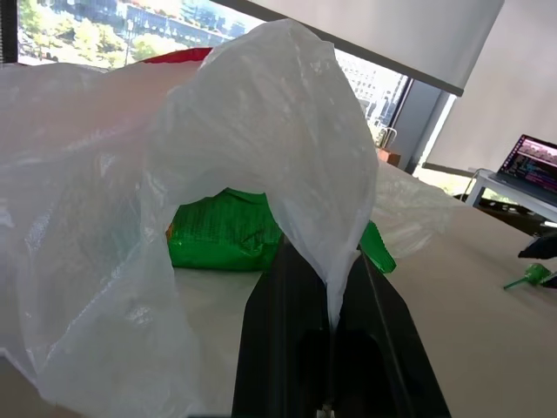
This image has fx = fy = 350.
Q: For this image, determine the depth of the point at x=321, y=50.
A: 9.4 centimetres.
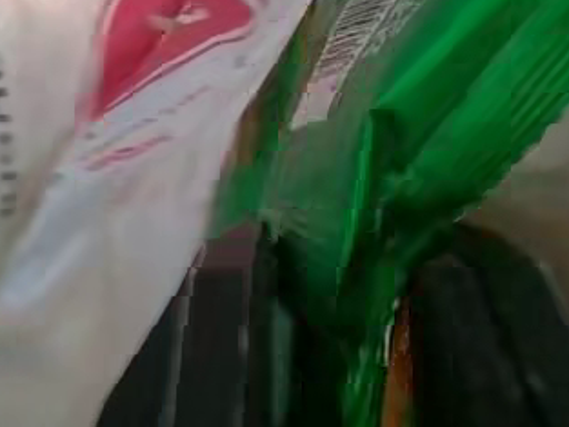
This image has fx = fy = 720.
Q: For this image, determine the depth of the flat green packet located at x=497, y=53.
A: 7.4 centimetres.
